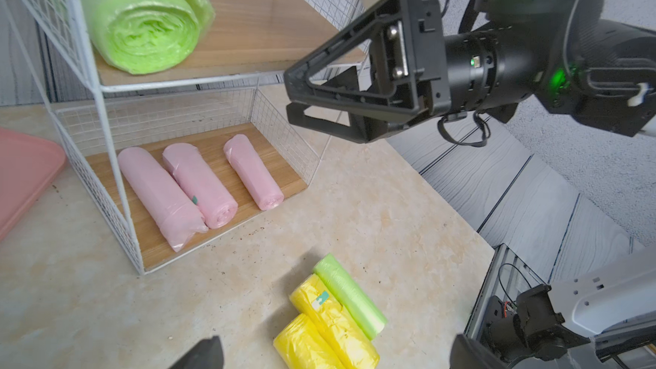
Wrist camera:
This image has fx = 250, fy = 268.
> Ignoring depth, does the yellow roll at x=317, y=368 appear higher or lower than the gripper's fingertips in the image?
In the image, the yellow roll at x=317, y=368 appears lower than the gripper's fingertips.
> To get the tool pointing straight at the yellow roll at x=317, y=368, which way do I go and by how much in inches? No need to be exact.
Left 1 inch / down 8 inches.
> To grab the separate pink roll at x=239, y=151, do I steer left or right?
Left.
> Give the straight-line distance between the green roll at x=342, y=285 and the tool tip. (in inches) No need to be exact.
Approx. 11 inches.
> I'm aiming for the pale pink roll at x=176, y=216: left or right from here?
Left.
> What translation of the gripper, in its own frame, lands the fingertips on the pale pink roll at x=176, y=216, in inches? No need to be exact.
It's 7 inches left, 3 inches down and 8 inches forward in the gripper's frame.
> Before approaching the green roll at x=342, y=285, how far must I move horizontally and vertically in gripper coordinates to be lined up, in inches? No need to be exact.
The alignment correction needed for the green roll at x=342, y=285 in the gripper's frame is 1 inch right and 7 inches down.
